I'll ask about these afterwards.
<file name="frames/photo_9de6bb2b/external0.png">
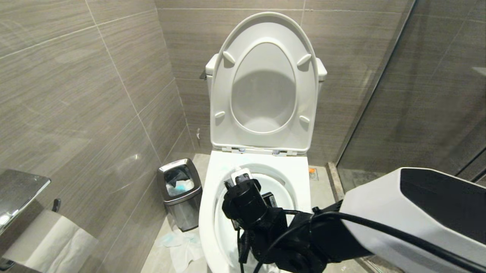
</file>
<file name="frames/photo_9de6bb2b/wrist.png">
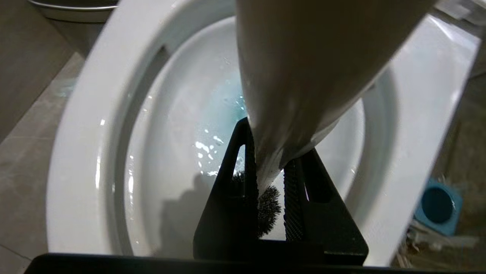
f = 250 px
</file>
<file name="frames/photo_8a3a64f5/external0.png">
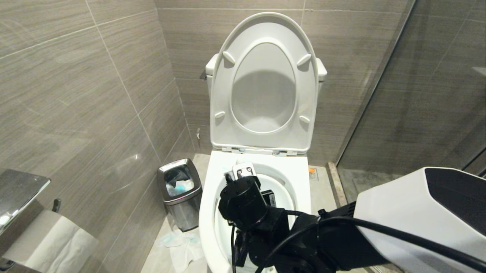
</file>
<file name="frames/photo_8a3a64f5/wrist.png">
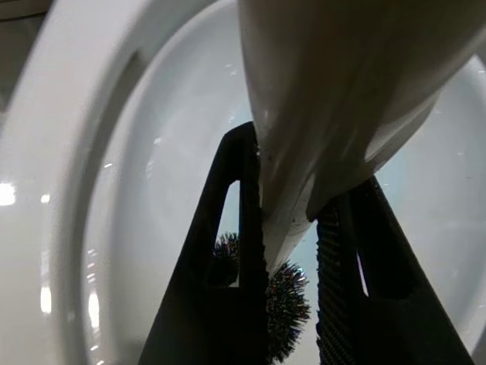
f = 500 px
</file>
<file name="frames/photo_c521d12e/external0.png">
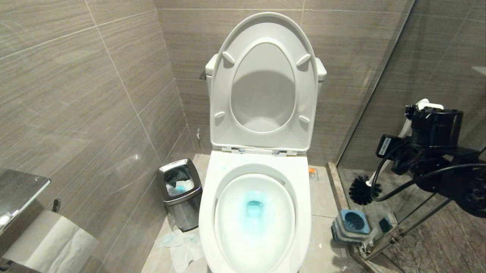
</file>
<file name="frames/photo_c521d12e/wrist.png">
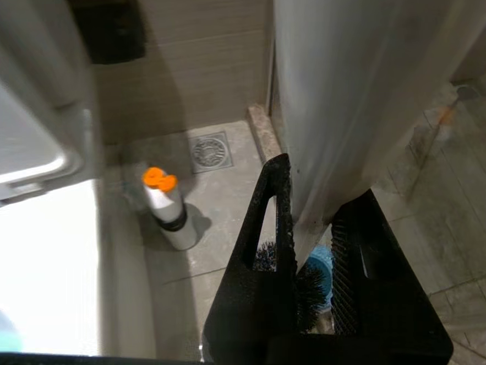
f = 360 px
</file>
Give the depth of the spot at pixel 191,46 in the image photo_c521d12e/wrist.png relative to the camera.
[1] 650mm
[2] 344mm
[1] 650mm
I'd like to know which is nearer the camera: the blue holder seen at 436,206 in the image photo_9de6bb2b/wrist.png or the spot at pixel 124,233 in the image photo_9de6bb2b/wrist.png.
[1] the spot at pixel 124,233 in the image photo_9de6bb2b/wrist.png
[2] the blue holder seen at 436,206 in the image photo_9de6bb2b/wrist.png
[1] the spot at pixel 124,233 in the image photo_9de6bb2b/wrist.png
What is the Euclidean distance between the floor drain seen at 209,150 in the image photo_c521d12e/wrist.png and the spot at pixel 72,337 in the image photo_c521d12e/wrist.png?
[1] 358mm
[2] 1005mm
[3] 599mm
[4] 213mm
[3] 599mm
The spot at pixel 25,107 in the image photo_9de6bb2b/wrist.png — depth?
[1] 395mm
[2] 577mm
[2] 577mm
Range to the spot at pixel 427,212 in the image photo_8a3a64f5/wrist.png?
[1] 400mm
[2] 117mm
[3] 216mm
[1] 400mm
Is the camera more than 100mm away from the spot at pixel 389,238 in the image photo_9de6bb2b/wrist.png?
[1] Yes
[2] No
[1] Yes
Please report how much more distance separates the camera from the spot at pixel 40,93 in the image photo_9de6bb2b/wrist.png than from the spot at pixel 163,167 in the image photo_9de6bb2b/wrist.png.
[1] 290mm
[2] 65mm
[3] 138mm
[1] 290mm
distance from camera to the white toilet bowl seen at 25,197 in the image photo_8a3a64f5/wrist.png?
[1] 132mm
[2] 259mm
[2] 259mm
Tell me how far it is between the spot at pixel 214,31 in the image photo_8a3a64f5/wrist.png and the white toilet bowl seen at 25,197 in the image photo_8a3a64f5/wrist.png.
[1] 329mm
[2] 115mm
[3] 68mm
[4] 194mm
[4] 194mm
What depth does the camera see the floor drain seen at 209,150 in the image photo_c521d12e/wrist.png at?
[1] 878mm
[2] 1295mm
[1] 878mm
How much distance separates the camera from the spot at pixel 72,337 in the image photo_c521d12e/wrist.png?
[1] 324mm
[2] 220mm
[1] 324mm
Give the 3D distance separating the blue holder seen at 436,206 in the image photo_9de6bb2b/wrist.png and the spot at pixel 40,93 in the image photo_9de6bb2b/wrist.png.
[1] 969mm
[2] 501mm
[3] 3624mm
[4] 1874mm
[1] 969mm
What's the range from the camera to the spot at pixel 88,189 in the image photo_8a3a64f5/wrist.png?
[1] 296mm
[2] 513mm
[1] 296mm
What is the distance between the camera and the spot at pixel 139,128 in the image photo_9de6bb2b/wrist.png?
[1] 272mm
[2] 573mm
[1] 272mm
